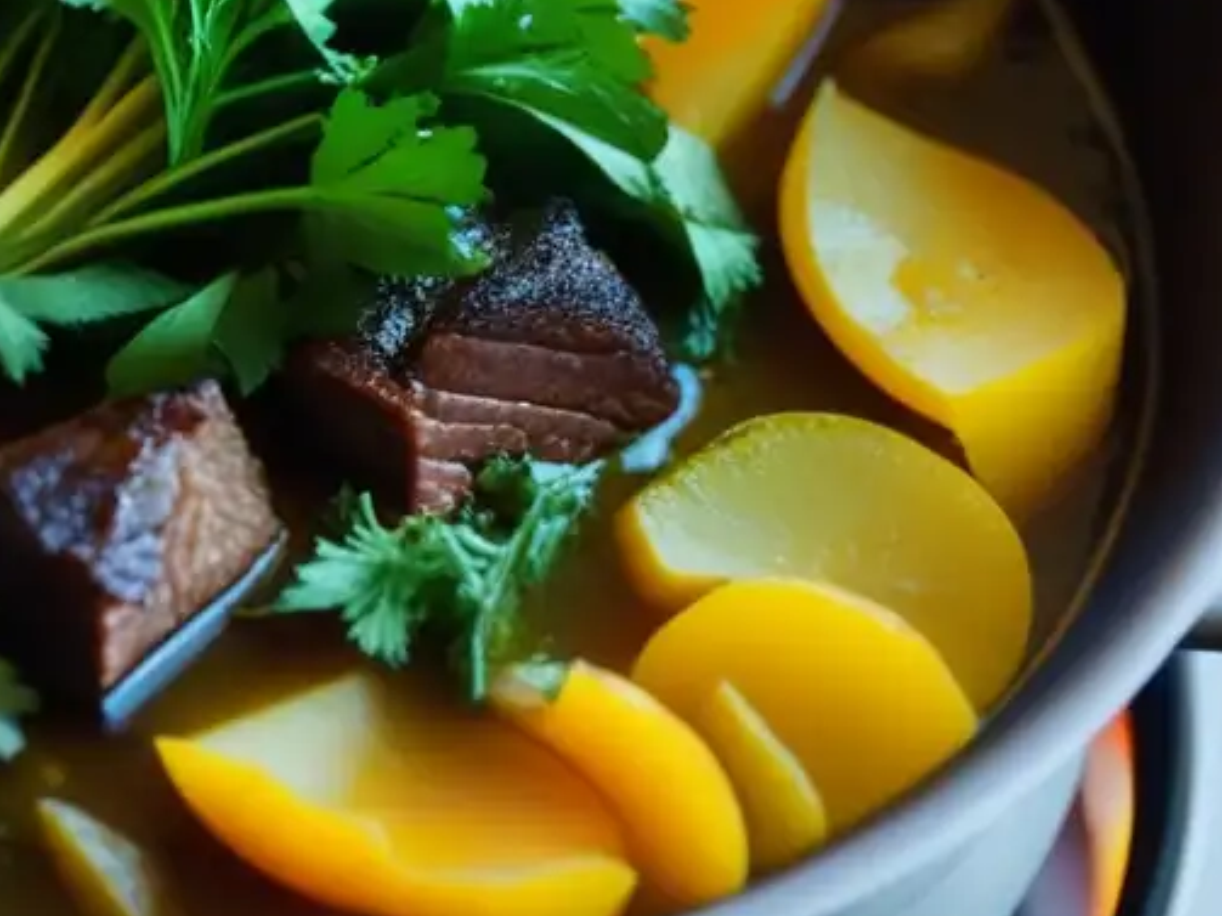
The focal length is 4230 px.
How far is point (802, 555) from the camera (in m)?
0.461
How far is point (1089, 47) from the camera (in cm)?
52.1
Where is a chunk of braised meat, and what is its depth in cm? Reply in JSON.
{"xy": [484, 365], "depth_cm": 46.1}
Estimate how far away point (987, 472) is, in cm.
47.6
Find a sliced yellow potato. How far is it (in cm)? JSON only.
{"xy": [409, 820], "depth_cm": 43.4}
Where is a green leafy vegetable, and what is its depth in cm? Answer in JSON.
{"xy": [159, 64], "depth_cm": 46.6}
